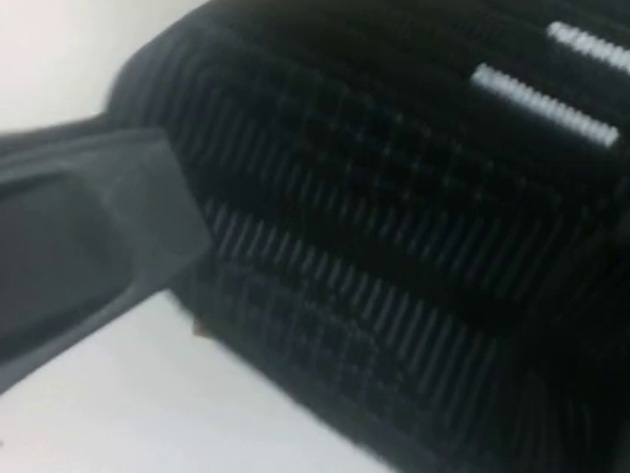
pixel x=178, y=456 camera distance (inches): 19.6
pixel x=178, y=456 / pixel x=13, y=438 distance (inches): 4.9
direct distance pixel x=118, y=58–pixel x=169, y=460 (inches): 10.7
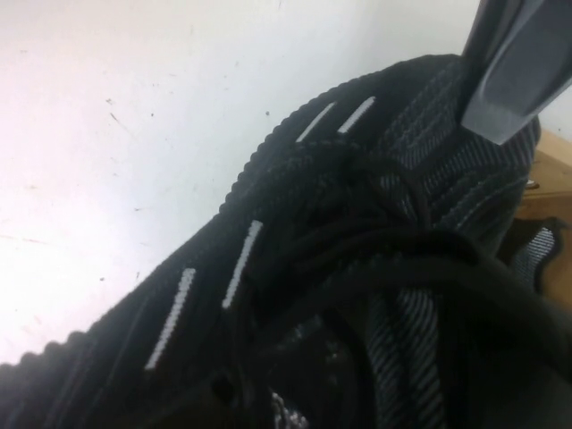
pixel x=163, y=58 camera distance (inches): 16.2
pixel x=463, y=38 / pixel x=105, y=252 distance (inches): 16.6
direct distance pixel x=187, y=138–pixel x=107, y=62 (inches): 3.1
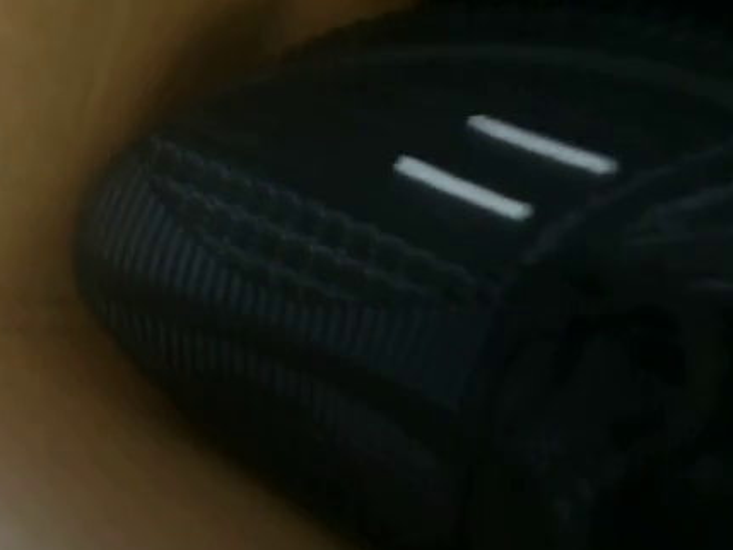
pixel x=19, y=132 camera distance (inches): 8.1
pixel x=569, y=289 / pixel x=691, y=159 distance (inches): 1.0
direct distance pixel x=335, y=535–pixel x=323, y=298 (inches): 1.7
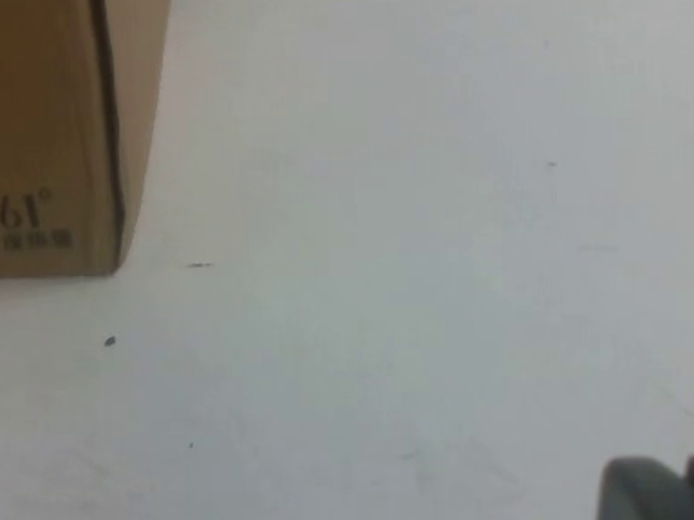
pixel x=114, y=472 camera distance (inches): 11.3
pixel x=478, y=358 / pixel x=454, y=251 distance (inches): 2.1
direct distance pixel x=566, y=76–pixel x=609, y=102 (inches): 1.0
